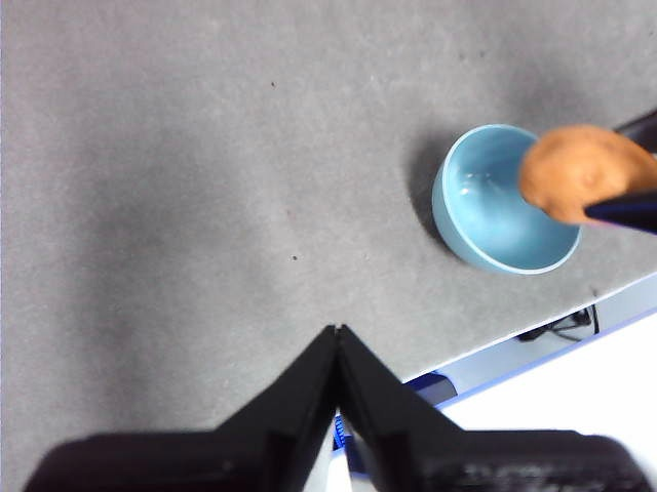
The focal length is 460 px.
Does a rightward nudge carry the blue bowl seen at 489,226 away from the centre or toward the centre of the image?
1. toward the centre
2. away from the centre
=> 2.
Would turning the camera right swing it away from or toward the blue bowl seen at 489,226?
1. toward
2. away from
=> 1.
